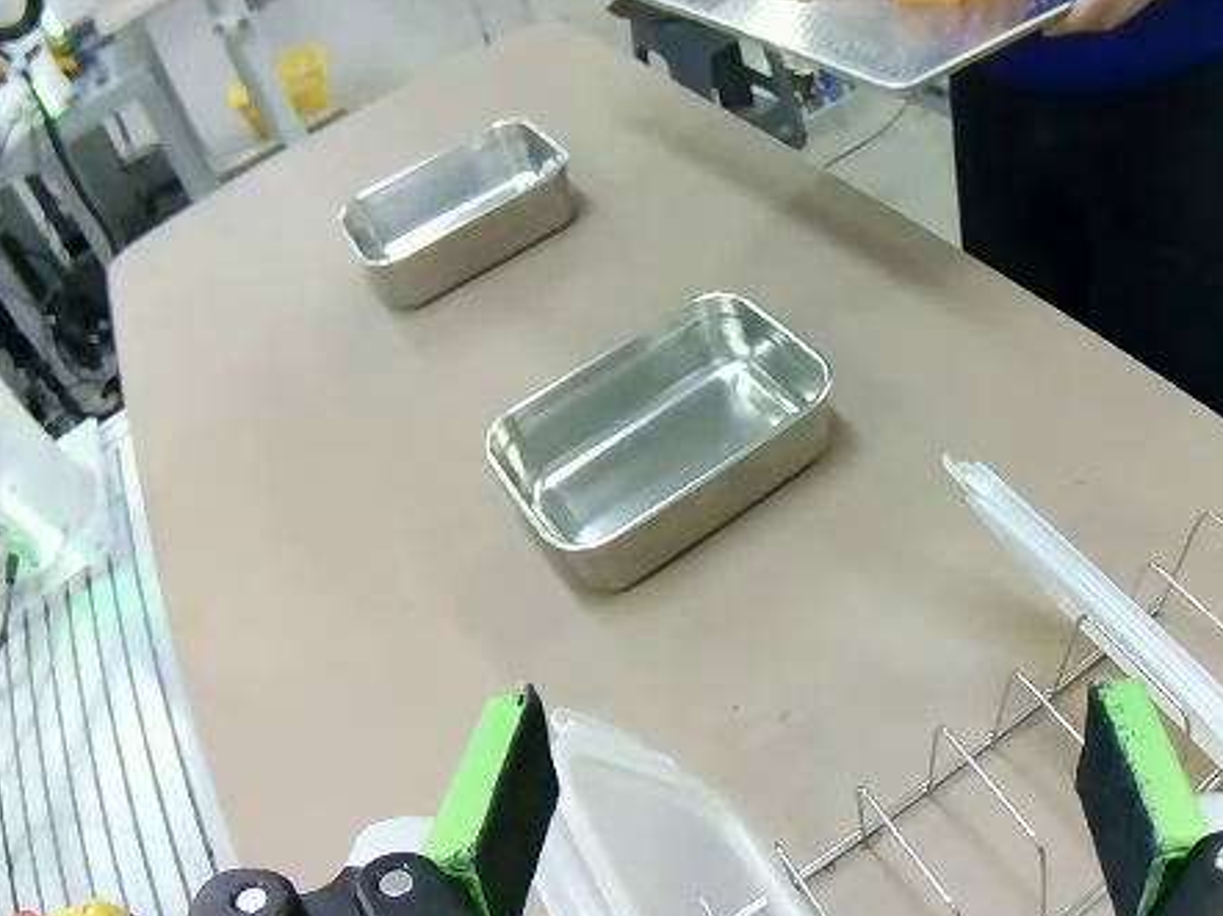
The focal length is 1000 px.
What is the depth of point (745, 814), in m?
0.442
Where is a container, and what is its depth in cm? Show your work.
Position in the image: (682, 427)
Edges: (530, 525), (802, 344)
Apparent size = √((802 − 530)² + (525 − 344)²) = 327 px
True size ≈ 19.1 cm
Depth = focal length × true size ÷ apparent size = 1000 × 19.1 ÷ 327 = 58.4 cm
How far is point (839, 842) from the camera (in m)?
0.425
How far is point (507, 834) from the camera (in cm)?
11.3
